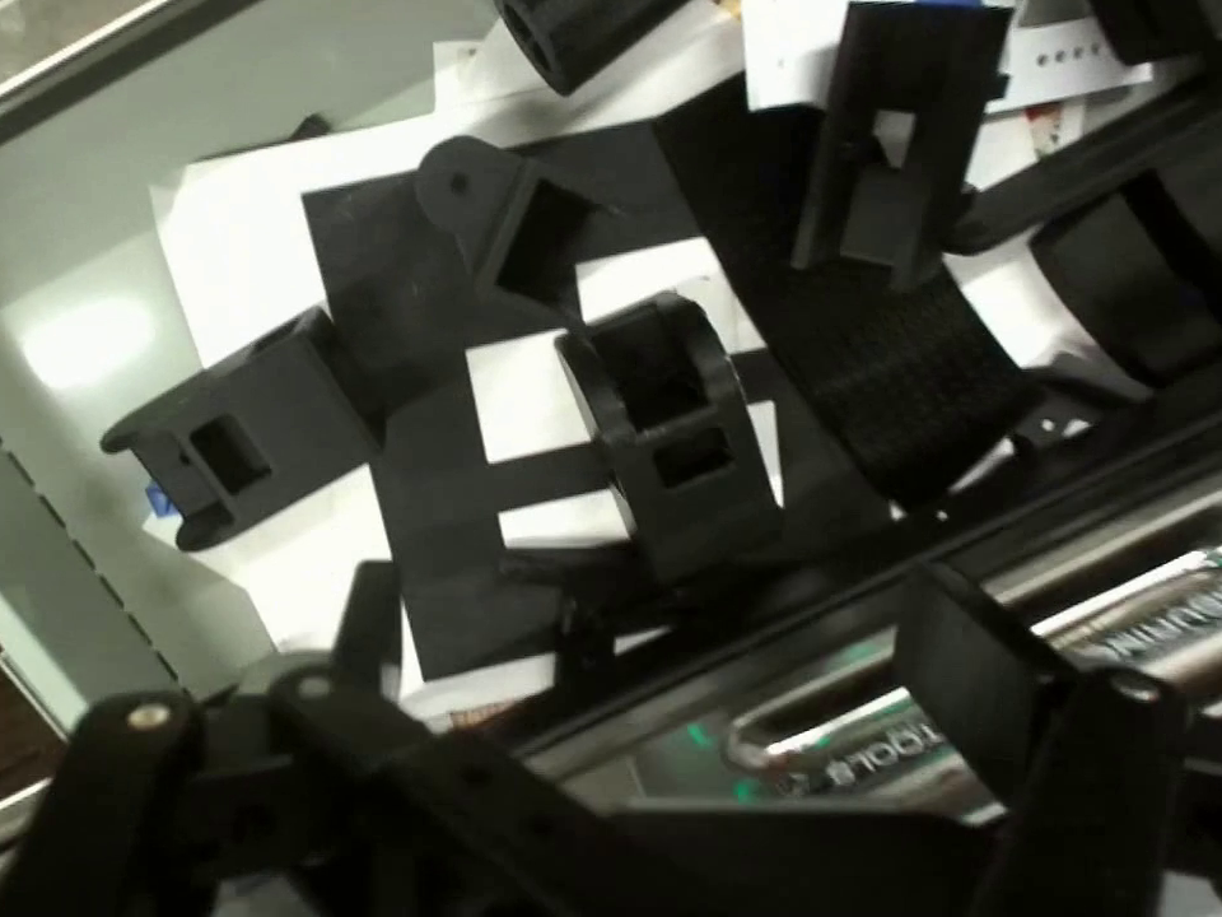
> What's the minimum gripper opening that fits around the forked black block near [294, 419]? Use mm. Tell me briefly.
About 66 millimetres across.
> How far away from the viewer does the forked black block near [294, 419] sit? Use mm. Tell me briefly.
Close to 277 millimetres.
